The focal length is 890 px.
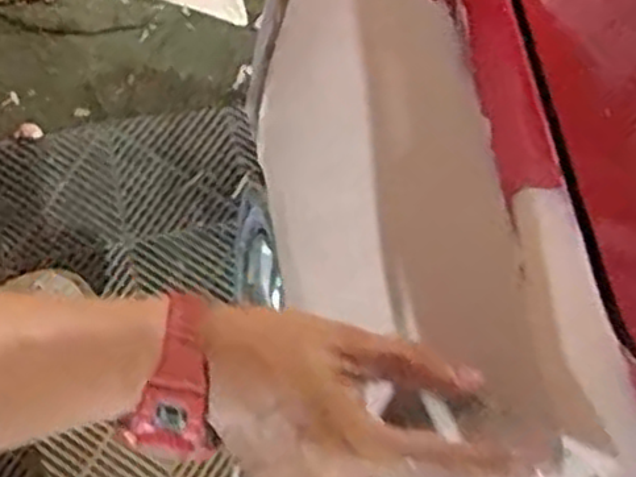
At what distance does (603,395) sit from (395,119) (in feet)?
0.71

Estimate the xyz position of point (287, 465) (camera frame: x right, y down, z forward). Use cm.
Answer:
(-1.5, 10.5, 42.2)

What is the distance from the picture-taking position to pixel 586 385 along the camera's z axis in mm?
430

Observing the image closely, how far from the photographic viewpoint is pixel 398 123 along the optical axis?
565 mm

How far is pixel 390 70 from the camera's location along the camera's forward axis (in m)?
0.58

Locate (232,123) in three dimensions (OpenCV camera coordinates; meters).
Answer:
(-0.145, -0.194, 1.480)

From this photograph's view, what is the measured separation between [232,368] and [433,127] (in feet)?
0.67

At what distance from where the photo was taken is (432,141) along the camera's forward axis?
0.54 meters

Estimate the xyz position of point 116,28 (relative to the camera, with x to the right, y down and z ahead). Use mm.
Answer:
(-361, -378, 1541)

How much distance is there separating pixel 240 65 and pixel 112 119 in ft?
0.81

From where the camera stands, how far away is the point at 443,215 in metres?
0.51

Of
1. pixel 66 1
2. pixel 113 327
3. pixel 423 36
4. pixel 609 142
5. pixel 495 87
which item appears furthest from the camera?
pixel 66 1

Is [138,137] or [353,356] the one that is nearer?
[353,356]

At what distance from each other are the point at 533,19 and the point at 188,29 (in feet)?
3.72

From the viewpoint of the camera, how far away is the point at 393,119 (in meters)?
0.57

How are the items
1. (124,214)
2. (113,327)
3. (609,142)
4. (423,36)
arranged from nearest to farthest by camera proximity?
(113,327) < (609,142) < (423,36) < (124,214)

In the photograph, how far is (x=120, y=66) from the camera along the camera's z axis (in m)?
1.52

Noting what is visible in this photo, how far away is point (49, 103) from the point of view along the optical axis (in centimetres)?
145.2

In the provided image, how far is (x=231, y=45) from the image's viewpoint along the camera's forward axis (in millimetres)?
1539

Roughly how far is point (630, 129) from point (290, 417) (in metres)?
0.21

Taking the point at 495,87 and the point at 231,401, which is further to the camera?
the point at 495,87

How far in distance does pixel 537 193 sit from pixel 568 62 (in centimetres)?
7.5

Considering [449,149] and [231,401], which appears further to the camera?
[449,149]
